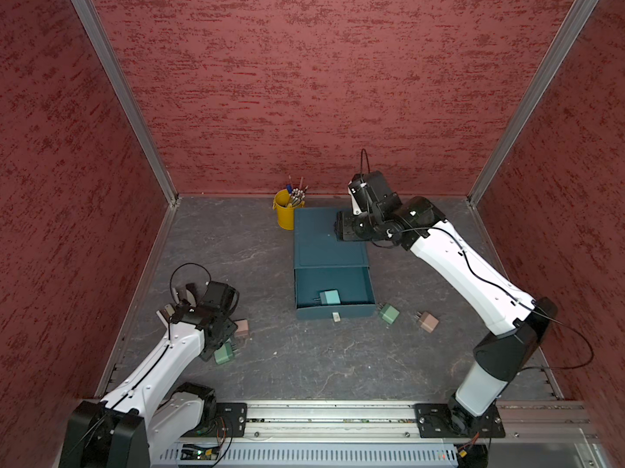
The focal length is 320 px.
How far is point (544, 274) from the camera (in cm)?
90.9
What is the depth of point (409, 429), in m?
0.75
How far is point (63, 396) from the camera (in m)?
0.72
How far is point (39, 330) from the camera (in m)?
0.66
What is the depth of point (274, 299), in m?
0.96
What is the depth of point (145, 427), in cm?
41.8
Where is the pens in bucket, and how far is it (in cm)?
(298, 195), 100.4 cm
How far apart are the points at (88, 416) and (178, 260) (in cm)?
67.6
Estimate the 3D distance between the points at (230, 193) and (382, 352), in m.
0.80
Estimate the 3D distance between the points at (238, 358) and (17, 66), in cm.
79.5
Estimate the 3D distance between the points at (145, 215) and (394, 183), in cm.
91.4
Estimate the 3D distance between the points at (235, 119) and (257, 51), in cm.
22.5
